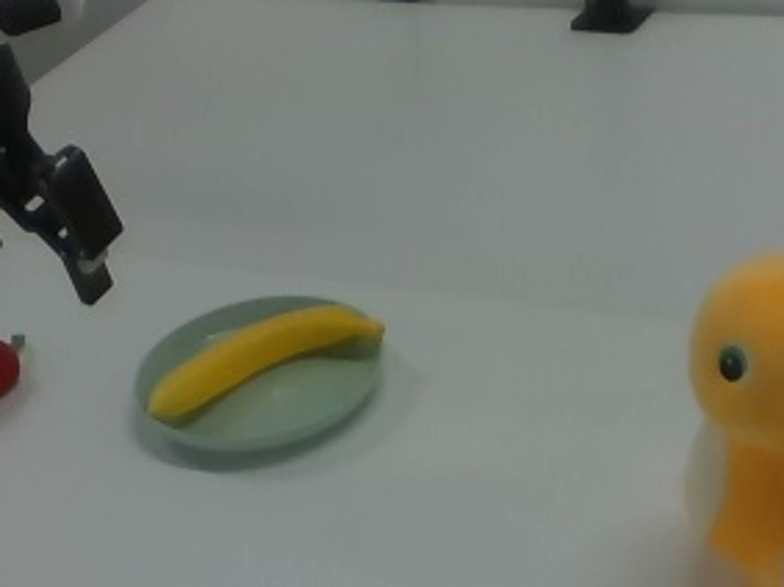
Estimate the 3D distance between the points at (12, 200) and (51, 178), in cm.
4.4
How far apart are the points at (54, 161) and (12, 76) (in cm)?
4.9
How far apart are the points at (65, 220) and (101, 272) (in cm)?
5.6
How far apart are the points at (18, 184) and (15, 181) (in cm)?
0.2
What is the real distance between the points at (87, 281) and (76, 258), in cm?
1.7
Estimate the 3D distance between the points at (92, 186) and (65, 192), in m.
0.019
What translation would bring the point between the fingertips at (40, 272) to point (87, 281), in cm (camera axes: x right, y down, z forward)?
3.5, 0.7, -4.2
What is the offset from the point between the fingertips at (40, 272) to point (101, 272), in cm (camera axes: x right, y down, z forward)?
4.2, 0.2, -4.2
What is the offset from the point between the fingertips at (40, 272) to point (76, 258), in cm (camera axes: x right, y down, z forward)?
3.1, -0.5, -5.4
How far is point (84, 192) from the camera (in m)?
0.894
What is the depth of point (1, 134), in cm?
87.9
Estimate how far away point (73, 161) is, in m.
0.884
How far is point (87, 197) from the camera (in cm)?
89.6
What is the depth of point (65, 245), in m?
0.917
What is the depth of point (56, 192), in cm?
87.9
